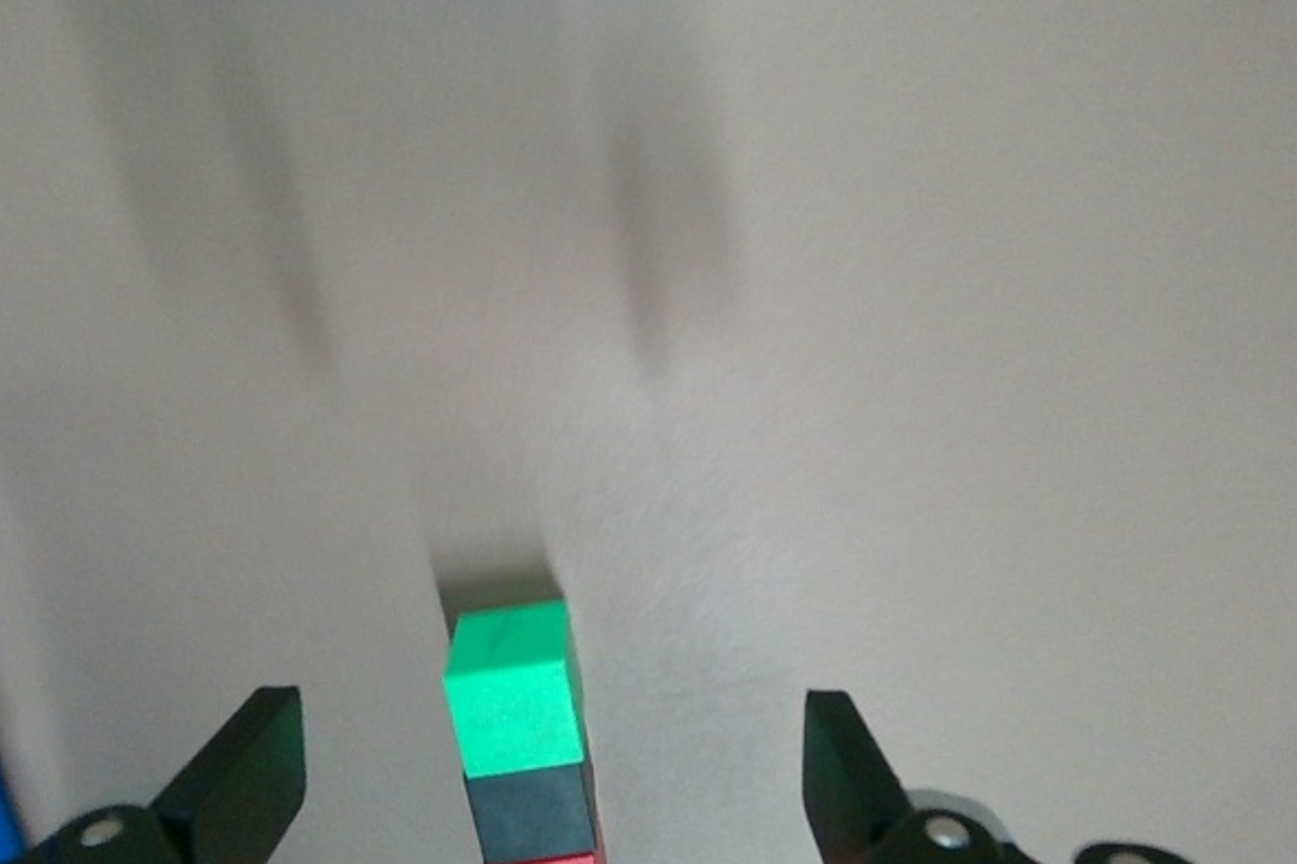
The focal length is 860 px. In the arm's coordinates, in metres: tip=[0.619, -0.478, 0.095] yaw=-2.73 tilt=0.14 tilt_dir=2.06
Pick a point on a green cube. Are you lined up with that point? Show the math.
Green cube: at (511, 671)
Spot straight below the gripper: (571, 548)
Offset right in the image ≈ -0.014 m
Offset up in the image ≈ -0.016 m
Image right, in the arm's axes = (cos(yaw), sin(yaw)) = (cos(-2.73), sin(-2.73)) = (-0.916, -0.400)
Image up, in the arm's axes = (-sin(yaw), cos(yaw)) = (0.400, -0.916)
Move = offset right * image right + offset up * image up = -0.014 * (-0.916, -0.400) + (-0.016) * (0.400, -0.916) = (0.006, 0.020) m
Goal = tip + move = (0.619, -0.478) + (0.006, 0.020) = (0.625, -0.458) m
Distance to move = sqrt(0.006^2 + 0.020^2) = 0.021 m
Lined up (within 0.02 m)? 0.021 >= 0.02, so no
